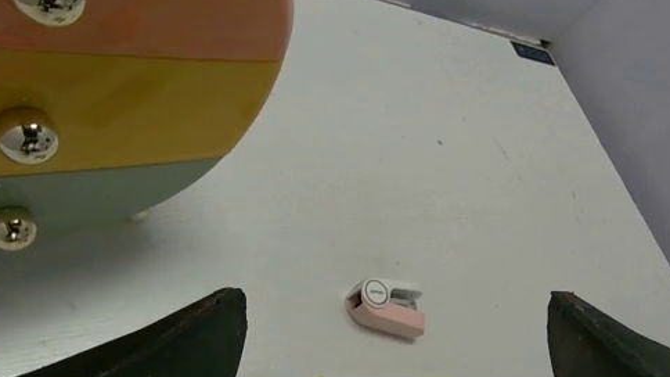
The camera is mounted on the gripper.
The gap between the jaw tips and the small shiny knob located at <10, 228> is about 224 mm.
